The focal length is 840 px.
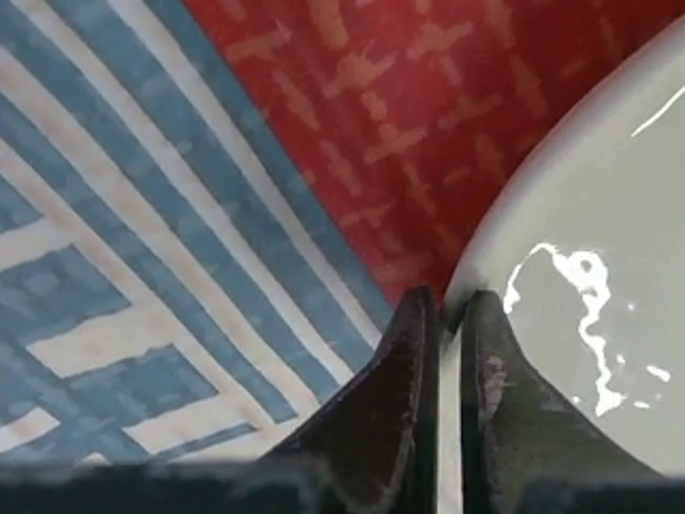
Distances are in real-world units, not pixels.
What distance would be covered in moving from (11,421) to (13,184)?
0.196 ft

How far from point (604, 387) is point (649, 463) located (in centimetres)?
2.9

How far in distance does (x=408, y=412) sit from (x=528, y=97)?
0.064 metres

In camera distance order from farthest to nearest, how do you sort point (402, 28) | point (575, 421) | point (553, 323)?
1. point (553, 323)
2. point (402, 28)
3. point (575, 421)

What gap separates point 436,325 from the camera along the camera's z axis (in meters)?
0.124

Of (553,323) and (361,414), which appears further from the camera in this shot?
(553,323)

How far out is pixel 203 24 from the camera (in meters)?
0.121

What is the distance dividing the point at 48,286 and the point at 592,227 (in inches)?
3.76

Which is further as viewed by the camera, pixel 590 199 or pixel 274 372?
pixel 274 372

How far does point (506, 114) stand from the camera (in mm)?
134

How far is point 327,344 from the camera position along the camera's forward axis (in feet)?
0.555

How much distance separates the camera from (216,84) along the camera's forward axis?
5.07 inches

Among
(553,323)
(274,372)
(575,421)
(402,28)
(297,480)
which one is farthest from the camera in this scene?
(274,372)

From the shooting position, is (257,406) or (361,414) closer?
(361,414)

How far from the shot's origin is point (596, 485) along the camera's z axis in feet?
0.108

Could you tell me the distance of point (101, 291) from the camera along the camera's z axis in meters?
0.157

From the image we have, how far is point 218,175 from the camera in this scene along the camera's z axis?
14.1 cm

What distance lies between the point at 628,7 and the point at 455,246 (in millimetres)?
53

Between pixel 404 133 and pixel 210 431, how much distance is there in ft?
0.275

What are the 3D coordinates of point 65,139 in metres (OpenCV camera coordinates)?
(-0.042, -0.018, 0.134)

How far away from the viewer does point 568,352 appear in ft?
0.512

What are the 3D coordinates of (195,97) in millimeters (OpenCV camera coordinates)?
(-22, -25, 130)

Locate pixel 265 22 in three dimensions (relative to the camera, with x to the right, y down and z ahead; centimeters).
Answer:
(-1.1, -3.4, 12.2)
